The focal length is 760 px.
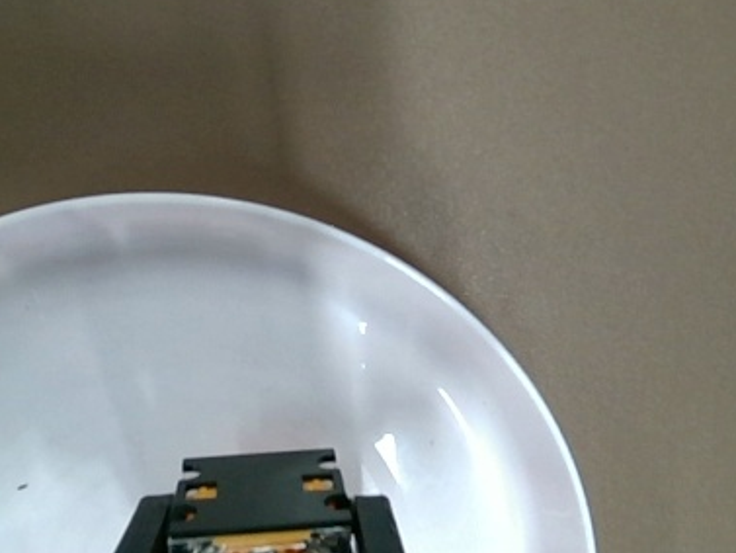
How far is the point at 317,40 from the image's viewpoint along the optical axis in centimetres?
15.7

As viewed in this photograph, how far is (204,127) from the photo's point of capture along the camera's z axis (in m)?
0.158

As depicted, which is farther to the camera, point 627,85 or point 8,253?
point 627,85

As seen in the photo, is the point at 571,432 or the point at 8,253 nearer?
the point at 8,253

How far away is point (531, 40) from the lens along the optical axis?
163mm

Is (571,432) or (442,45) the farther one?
(571,432)

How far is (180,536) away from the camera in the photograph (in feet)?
0.416

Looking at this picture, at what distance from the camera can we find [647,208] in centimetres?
17.3

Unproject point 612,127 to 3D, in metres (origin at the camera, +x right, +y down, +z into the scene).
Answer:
(0.053, -0.033, 0.169)

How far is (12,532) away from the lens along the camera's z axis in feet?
0.539

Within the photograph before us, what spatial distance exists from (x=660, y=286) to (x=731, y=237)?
0.019 metres

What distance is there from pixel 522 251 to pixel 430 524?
0.065m

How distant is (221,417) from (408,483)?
4.5 centimetres

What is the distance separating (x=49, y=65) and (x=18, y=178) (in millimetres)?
25

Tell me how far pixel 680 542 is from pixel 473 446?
0.062 metres

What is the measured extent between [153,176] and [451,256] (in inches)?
2.65

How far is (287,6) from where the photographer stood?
0.509 ft

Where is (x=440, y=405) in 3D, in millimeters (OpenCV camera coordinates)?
(16, 28, 169)

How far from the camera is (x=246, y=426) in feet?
0.546

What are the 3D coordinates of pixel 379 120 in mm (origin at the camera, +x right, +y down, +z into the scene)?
(2, -33, 162)

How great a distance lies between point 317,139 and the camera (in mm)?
161
